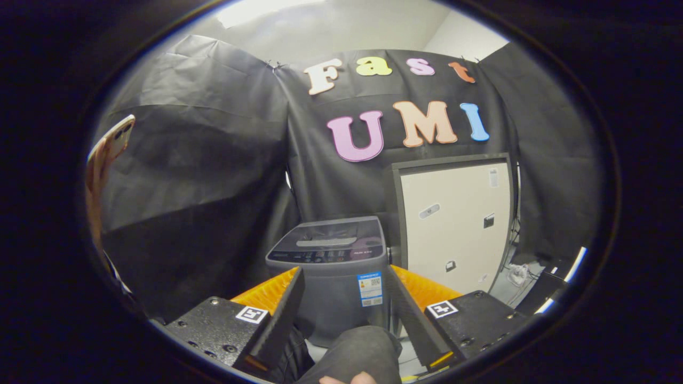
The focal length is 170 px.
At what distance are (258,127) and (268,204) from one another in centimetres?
13.1

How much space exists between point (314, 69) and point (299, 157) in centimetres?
22.8

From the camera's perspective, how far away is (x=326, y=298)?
159 millimetres

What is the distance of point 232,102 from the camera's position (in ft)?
0.555

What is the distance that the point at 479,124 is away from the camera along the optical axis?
235 millimetres

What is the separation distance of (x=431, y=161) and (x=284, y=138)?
23.6 centimetres

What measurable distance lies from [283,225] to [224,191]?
0.116 meters

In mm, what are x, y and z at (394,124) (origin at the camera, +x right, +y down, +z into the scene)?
(79, -140, 256)

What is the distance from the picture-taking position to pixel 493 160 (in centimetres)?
11.5

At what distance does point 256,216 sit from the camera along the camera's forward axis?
22.1 cm

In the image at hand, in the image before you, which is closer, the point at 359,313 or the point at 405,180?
the point at 405,180

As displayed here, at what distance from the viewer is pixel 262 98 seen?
0.220m

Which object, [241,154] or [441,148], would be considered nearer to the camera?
[241,154]

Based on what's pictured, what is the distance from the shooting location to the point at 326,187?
0.287m

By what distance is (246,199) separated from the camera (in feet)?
0.670

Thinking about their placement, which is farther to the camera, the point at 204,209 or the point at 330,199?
the point at 330,199

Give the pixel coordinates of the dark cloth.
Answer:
(355, 352)

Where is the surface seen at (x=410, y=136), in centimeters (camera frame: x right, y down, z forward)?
(10.3, -11.6, 25.2)
